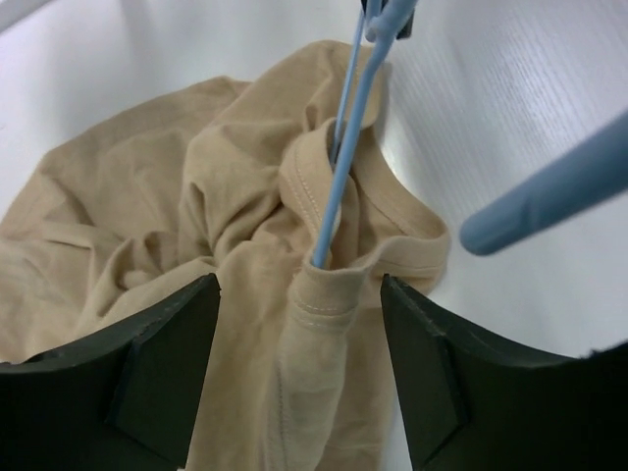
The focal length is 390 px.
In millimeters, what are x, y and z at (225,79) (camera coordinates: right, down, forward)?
(-70, -119, 292)

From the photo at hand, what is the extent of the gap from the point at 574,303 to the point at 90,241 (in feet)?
1.005

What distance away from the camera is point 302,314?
13.8cm

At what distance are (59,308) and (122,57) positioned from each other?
21.4 centimetres

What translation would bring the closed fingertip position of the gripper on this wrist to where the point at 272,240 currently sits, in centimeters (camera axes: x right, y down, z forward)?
(-1.7, -1.6, 5.3)

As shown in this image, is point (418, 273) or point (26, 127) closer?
point (418, 273)

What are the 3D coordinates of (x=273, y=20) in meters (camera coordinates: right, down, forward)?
(-0.034, -0.164, 0.290)

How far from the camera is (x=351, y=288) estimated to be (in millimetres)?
134

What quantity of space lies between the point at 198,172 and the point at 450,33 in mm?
186

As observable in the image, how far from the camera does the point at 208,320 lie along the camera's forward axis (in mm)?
134

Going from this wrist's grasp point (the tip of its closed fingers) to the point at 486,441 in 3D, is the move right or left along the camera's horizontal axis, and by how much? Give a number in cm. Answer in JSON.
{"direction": "right", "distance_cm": 3.6}

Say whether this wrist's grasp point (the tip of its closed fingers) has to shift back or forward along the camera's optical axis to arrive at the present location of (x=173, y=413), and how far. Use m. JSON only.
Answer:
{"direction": "back", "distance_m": 0.048}

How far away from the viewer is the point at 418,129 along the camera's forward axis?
0.249 metres

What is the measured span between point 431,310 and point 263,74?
21.8 centimetres

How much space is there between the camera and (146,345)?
0.085 metres

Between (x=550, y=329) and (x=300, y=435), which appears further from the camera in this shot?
(x=550, y=329)

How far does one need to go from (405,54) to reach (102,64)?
0.849ft

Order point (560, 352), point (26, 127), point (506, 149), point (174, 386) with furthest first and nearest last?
1. point (26, 127)
2. point (506, 149)
3. point (560, 352)
4. point (174, 386)

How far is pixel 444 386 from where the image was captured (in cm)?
7.8

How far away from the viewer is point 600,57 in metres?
0.225

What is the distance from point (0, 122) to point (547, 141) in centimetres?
45.3

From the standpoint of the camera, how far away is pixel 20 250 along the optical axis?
0.286 metres

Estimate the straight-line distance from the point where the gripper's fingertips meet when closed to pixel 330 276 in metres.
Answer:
0.023

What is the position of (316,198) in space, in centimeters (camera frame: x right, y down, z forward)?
(-0.1, -1.8, 18.6)

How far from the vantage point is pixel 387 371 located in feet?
0.747

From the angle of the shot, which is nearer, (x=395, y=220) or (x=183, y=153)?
(x=395, y=220)

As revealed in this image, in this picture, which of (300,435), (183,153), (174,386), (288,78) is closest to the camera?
(174,386)
